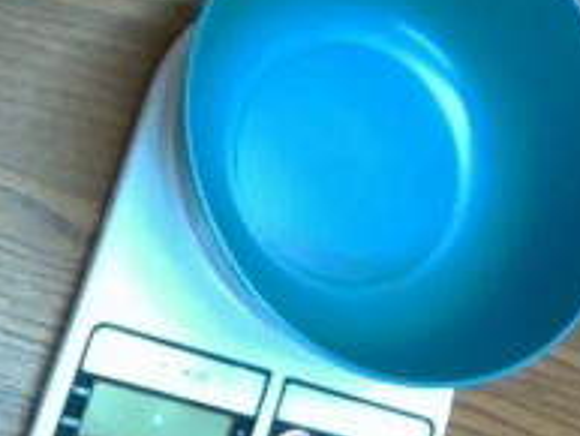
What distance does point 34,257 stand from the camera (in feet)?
1.186

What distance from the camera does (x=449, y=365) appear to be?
32.2 centimetres

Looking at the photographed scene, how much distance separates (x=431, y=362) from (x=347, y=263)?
5.9 centimetres

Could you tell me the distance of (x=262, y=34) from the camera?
35.2 cm

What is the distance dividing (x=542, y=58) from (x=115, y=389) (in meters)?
0.195

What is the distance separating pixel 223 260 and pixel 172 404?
0.258 feet

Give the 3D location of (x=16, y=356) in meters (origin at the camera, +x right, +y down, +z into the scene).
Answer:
(-0.093, 0.047, 0.354)

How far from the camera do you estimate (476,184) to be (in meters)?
0.387

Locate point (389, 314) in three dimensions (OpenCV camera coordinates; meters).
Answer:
(0.038, 0.035, 0.363)

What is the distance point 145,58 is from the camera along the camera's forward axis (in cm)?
38.9

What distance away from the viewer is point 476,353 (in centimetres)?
33.0

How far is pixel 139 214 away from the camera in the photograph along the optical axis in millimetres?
356

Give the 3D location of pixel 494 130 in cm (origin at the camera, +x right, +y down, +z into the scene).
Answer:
(8.3, -3.5, 38.5)

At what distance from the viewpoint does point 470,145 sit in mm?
389

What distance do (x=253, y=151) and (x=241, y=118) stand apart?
0.042ft

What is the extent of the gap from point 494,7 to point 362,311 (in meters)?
0.124

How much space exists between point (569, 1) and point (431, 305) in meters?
0.123

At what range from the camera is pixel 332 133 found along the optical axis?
0.372 m
